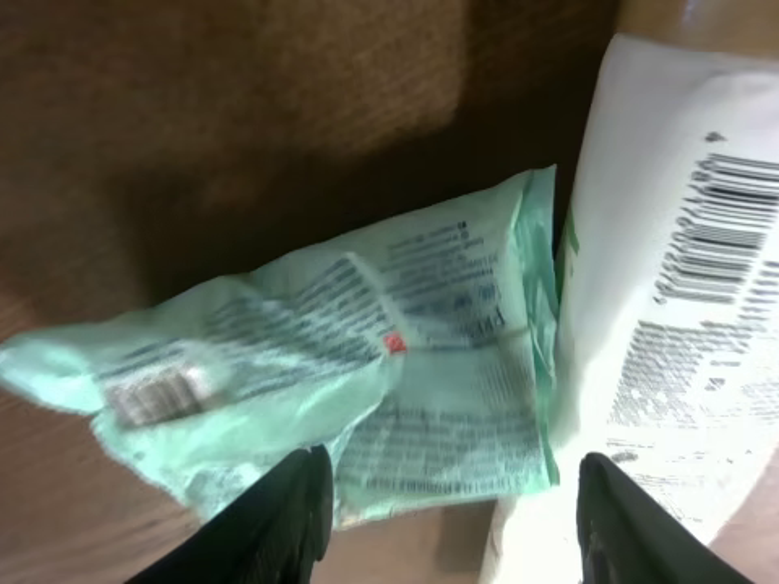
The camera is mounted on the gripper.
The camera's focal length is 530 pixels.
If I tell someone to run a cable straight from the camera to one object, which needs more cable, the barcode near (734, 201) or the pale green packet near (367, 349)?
The pale green packet
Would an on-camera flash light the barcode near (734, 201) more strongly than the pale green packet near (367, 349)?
Yes
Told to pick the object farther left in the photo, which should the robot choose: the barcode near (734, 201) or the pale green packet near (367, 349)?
The pale green packet
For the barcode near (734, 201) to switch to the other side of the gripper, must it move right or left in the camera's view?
Left
